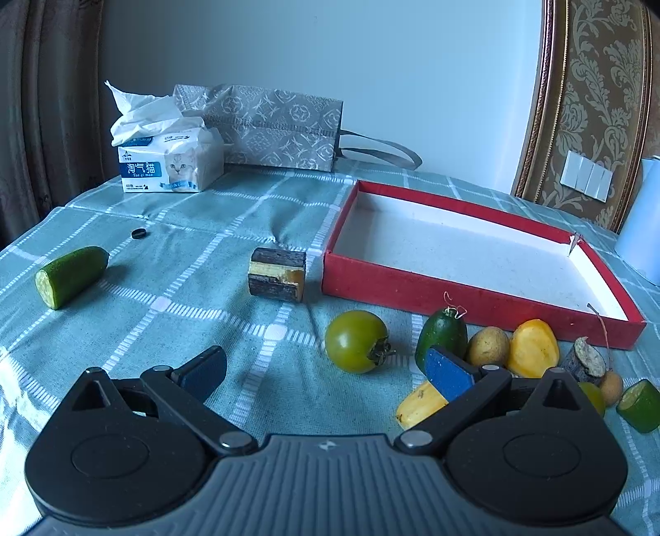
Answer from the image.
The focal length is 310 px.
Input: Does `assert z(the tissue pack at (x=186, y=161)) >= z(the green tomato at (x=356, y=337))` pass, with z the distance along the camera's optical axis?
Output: yes
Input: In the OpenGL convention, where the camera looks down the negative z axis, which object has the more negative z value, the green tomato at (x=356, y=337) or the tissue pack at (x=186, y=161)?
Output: the tissue pack
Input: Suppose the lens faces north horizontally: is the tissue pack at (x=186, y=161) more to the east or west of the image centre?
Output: west
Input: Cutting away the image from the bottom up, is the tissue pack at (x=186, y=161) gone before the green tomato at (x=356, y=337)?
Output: no
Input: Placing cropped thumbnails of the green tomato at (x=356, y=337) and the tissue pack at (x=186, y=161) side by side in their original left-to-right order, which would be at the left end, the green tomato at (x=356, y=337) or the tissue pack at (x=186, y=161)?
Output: the tissue pack
